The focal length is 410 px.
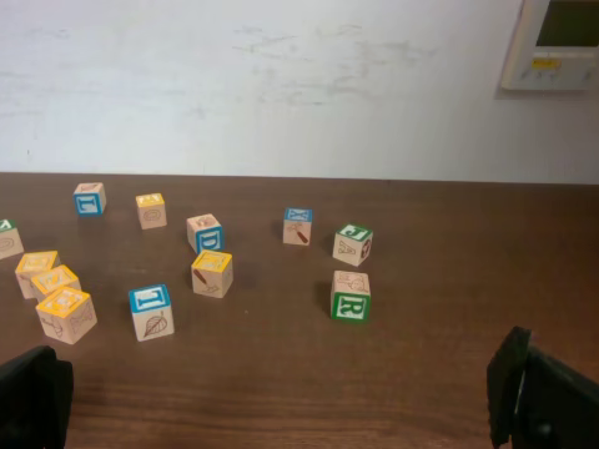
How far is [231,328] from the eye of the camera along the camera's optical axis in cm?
34.0

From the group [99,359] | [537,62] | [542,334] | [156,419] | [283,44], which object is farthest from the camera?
[537,62]

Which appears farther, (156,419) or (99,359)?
(99,359)

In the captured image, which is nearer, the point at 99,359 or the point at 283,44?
the point at 99,359

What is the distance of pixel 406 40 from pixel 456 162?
20.3cm

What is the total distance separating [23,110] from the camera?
54.4cm

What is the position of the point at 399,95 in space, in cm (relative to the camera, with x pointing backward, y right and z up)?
(-58.7, 14.0, 18.3)

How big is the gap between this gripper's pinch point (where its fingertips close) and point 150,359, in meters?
0.24

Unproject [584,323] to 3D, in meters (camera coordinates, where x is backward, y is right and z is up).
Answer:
(-0.384, 0.252, -0.088)

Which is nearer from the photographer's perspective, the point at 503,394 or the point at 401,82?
the point at 503,394

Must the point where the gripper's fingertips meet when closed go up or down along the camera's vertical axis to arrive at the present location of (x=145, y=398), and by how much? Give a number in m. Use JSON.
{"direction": "down", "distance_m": 0.087}

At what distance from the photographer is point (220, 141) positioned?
1.957ft

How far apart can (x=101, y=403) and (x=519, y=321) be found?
352mm

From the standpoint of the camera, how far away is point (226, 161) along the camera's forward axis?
614mm

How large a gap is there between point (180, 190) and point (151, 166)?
0.260 ft

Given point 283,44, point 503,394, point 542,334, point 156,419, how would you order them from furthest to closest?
1. point 283,44
2. point 542,334
3. point 156,419
4. point 503,394

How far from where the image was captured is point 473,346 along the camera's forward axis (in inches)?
13.68

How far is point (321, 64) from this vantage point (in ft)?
1.82

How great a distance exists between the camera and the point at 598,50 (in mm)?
572

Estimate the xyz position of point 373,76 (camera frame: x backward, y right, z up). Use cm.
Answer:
(-57.0, 10.1, 20.4)

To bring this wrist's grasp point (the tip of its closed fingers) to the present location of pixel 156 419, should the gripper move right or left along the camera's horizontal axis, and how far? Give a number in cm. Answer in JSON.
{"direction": "left", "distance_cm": 8.5}

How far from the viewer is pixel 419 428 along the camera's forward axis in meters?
0.28

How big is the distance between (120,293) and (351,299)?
8.35 inches

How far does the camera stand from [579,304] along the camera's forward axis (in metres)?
0.41

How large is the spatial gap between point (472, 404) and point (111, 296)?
12.15 inches

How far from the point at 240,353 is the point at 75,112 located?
451 mm

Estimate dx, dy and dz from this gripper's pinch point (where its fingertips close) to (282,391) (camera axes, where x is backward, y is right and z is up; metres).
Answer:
(-0.196, -0.003, -0.085)
